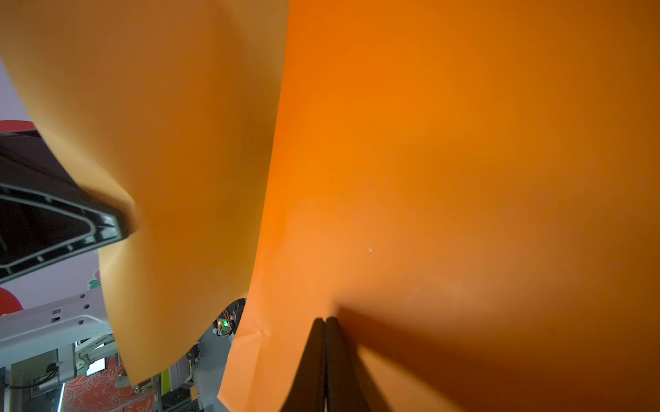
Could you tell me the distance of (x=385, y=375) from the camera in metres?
0.091

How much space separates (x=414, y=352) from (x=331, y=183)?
0.067 m

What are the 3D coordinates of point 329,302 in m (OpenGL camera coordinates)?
(0.001, -0.044, -0.106)

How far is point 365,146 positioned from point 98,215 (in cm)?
13.2

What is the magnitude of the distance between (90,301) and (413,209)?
45.5cm

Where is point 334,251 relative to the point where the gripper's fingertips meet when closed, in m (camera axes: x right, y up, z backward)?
(0.004, 0.030, -0.007)

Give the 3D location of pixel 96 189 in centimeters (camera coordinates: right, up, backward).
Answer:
(-10.8, 0.5, -10.9)

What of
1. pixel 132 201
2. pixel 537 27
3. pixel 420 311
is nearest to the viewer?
pixel 537 27

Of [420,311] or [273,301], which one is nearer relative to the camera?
[420,311]

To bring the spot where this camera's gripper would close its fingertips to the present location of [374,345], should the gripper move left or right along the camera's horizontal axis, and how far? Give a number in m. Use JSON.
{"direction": "right", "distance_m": 0.021}

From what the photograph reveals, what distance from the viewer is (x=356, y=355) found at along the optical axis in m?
0.098

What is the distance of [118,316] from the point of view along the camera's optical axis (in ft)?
0.398

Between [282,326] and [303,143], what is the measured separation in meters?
0.093

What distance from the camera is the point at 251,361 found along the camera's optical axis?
0.465 feet

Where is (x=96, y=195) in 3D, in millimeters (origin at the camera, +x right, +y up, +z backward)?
(-111, 2, -111)

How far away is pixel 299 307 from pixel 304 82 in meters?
0.100

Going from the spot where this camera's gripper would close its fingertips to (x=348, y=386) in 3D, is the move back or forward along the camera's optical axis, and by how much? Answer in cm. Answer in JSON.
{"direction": "back", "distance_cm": 3.3}

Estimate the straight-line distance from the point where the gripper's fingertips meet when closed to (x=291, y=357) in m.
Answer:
0.041

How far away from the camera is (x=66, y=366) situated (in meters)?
0.640

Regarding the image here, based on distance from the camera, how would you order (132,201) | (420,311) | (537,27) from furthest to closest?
(132,201)
(420,311)
(537,27)

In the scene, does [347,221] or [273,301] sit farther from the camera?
[273,301]

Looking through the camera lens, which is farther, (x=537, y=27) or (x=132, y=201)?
(x=132, y=201)

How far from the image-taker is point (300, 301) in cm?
11.8

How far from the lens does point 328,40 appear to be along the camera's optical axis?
0.282 ft

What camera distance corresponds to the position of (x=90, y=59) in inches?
3.08

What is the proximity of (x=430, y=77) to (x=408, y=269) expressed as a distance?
0.185ft

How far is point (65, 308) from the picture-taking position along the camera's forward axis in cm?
31.0
